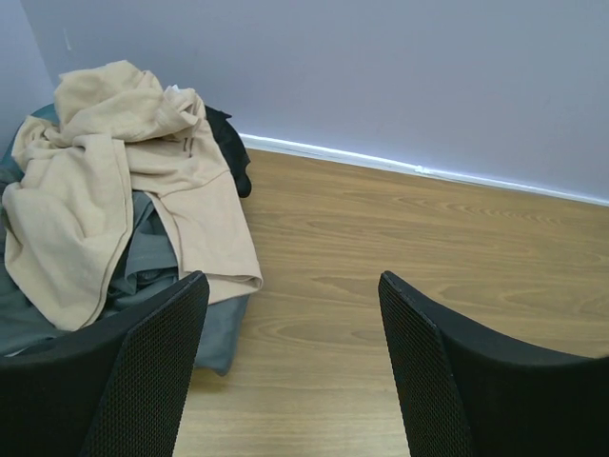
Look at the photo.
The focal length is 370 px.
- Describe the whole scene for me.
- A pile of crumpled fabric, with a tan piece over dark grey-green ones, lies on the left side of a wood-grain surface. A plain pale grey-blue wall or panel runs along the back, and the right side of the surface is bare. Two dark, ridged gripper fingers reach in from the bottom corners.
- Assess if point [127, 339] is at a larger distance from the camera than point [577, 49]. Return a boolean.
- false
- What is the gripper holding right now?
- Nothing, it's empty.
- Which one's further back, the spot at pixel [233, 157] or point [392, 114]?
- point [392, 114]
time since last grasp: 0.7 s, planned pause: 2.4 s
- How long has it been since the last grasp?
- 0.7 s
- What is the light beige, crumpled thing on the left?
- It's a piece of tan fabric, possibly a garment, lying on top of a pile of darker cloth.
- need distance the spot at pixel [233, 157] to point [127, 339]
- 42.4 cm
